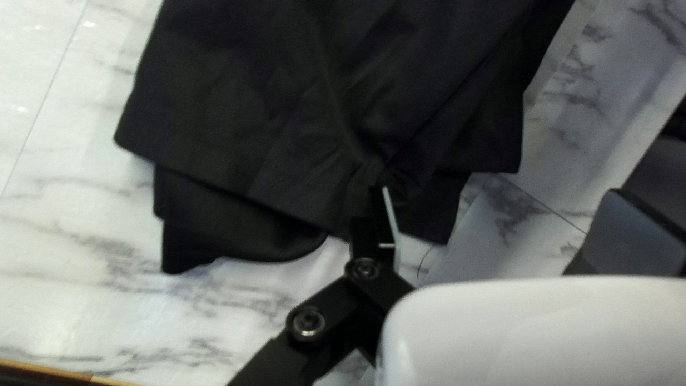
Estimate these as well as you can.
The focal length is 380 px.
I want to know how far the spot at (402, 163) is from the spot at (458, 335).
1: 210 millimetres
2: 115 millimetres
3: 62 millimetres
1
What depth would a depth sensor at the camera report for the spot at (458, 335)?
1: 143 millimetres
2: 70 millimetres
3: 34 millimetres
2
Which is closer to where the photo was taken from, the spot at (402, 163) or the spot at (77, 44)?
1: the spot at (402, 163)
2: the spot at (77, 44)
2
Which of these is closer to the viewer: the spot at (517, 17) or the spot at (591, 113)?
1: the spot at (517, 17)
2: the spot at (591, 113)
1
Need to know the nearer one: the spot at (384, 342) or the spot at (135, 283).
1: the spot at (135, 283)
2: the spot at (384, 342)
2
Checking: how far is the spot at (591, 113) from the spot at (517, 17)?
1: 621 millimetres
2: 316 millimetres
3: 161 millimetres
3
